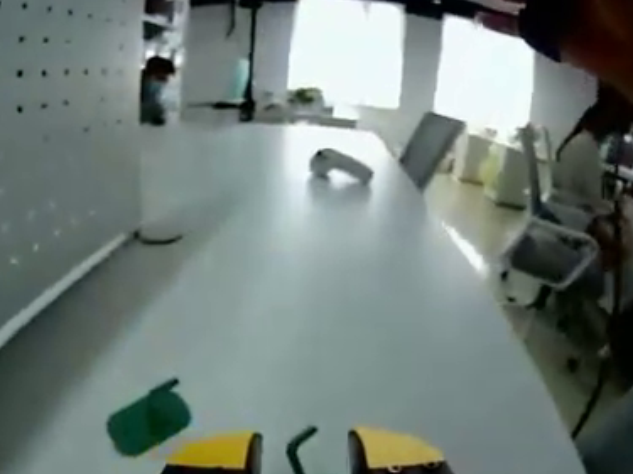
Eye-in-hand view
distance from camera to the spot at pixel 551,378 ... 1280 mm.
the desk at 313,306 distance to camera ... 272 mm.
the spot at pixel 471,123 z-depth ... 4952 mm.
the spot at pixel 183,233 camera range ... 376 mm.
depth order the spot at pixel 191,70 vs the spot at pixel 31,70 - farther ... The spot at pixel 191,70.
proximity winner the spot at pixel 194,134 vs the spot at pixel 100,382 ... The spot at pixel 100,382.
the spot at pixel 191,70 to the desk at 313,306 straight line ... 4422 mm.
